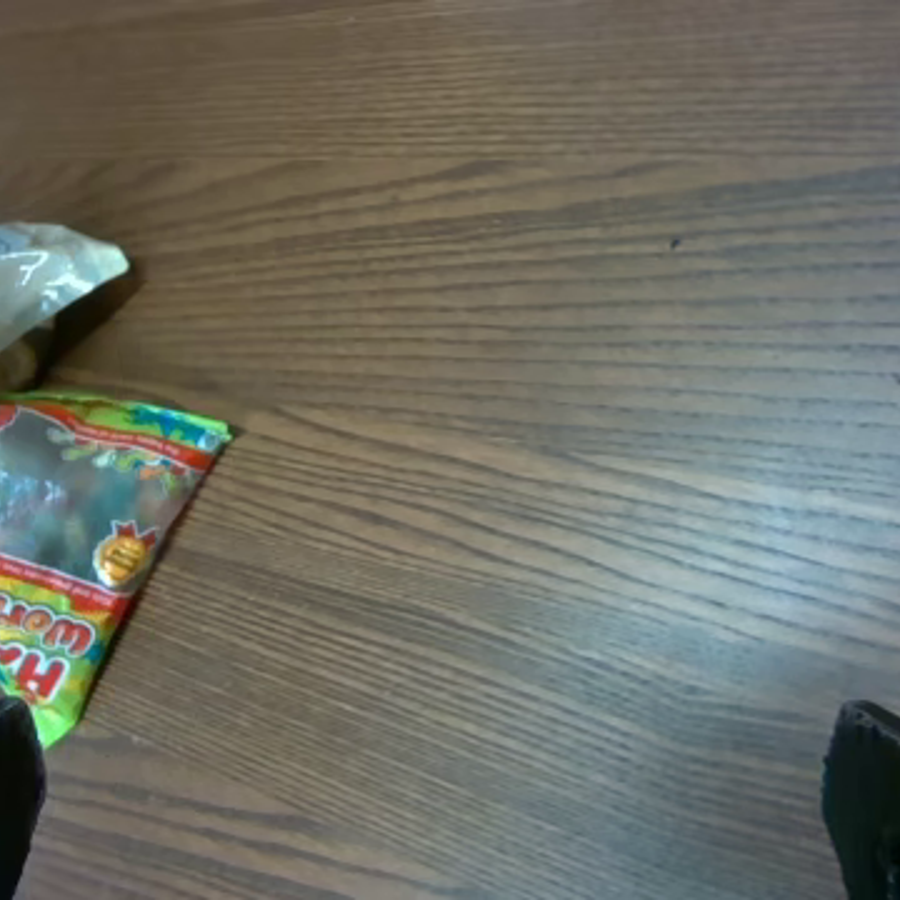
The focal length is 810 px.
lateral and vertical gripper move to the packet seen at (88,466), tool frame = Left by 15.3 cm / down by 8.8 cm.
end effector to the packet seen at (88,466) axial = 25.3 cm.
